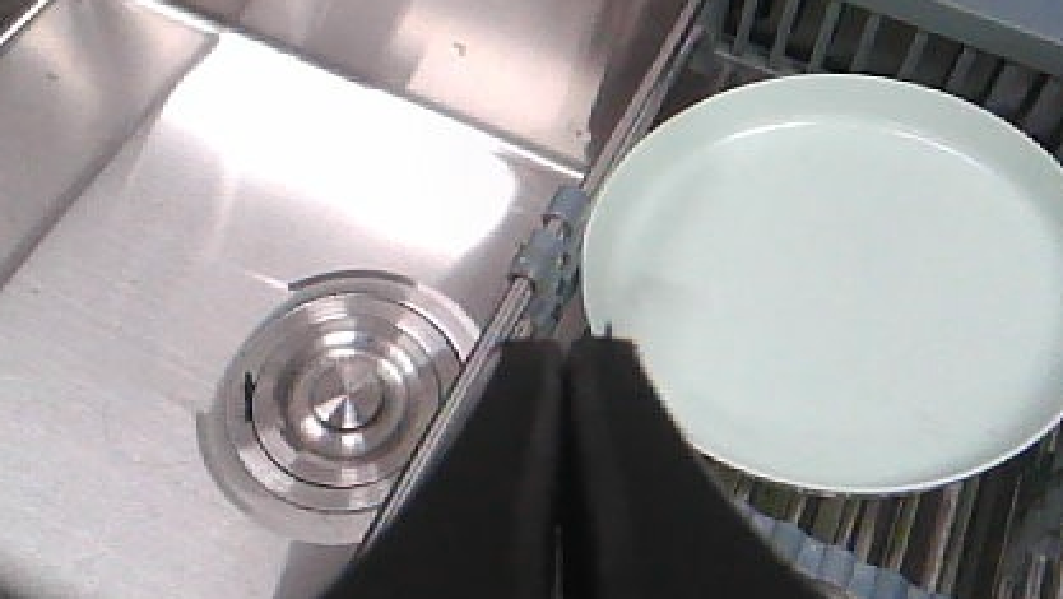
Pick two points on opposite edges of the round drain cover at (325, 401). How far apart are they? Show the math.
True span: about 13.1 cm
Endpoints: (253, 516), (404, 277)
Span in pixels = sqrt((404 - 253)^2 + (516 - 277)^2) = 283 px
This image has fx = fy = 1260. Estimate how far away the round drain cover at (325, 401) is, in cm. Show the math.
Distance = focal length * true span / span in pixels = 1260 * 13.1 / 283 = 58.3 cm
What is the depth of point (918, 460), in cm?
40.1
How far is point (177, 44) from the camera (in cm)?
70.8
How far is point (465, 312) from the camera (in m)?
0.613
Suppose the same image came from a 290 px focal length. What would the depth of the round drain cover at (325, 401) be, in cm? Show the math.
Distance = focal length * true span / span in pixels = 290 * 13.1 / 283 = 13.4 cm
